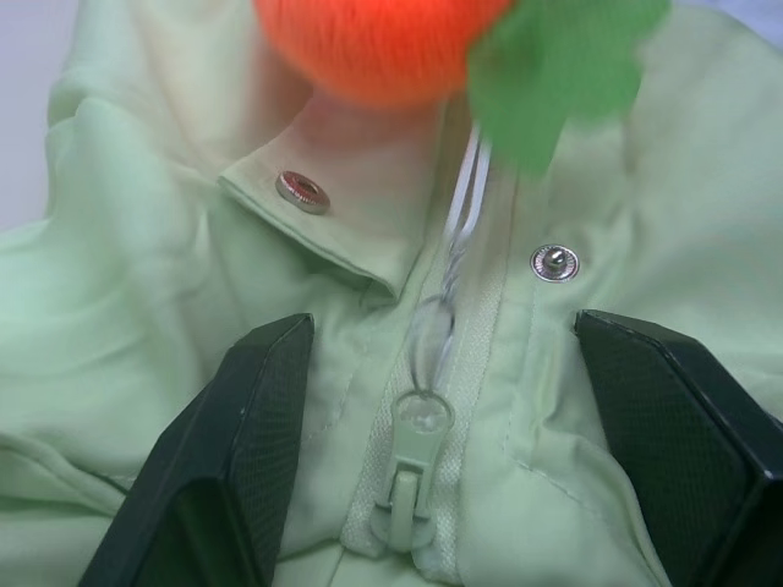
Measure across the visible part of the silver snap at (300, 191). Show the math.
Physical size ≈ 1.2 cm
Edges: (277, 177), (327, 208)
Size in pixels = √((327 − 277)² + (208 − 177)²) = 59 px
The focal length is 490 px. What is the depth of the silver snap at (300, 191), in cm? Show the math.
Distance = focal length × physical size / size in pixels = 490 × 1.2 / 59 = 10.0 cm
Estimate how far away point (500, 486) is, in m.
0.081
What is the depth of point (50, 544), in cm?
7.2
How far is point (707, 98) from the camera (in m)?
0.116
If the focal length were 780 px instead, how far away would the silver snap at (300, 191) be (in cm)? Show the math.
Distance = focal length × physical size / size in pixels = 780 × 1.2 / 59 = 15.9 cm
